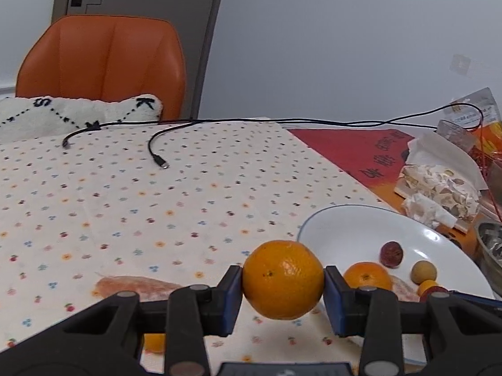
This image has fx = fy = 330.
[INFO] far object the small orange fruit at (284, 280) vs the white plate: white plate
[INFO] the small orange fruit at (284, 280) width across (mm): 35
[INFO] lens-to-small yellow round fruit at (422, 270) distance (mm): 304
